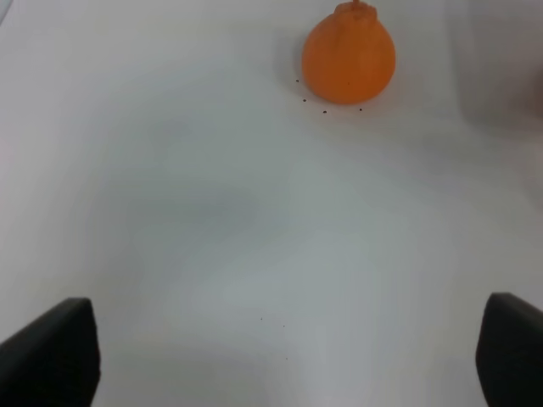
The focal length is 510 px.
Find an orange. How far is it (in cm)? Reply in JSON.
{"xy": [349, 55], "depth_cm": 41.5}
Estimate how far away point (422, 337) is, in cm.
33.1
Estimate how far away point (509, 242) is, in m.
0.37
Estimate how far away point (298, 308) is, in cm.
34.7
